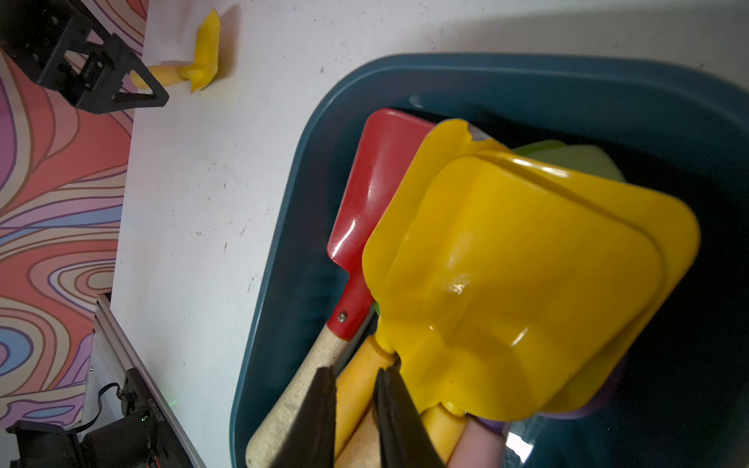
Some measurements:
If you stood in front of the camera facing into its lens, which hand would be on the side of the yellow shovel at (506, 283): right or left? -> left
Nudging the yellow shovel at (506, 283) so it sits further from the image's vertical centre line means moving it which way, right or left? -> right
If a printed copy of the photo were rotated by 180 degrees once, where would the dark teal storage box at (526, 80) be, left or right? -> left
